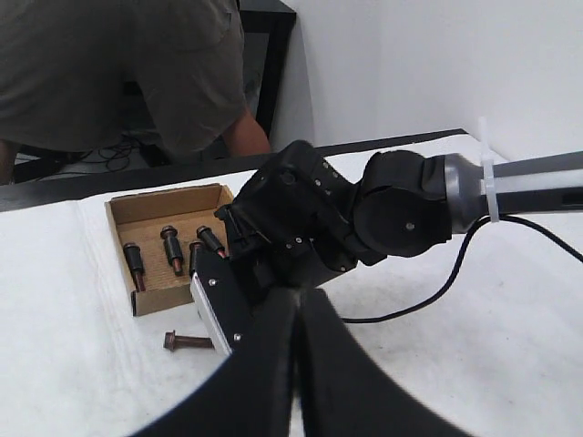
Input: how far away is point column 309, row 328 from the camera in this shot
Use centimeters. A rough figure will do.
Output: 9 centimeters.
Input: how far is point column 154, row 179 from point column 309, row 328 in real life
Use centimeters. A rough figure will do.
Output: Somewhere around 60 centimeters.
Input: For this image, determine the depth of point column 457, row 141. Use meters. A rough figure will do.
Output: The camera is 0.93 meters from point column 457, row 141.
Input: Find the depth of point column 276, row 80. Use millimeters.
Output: 1680 millimeters, roughly.
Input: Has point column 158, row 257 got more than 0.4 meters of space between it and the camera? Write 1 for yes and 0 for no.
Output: 1
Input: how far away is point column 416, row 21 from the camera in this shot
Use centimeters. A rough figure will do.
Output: Approximately 103 centimeters.
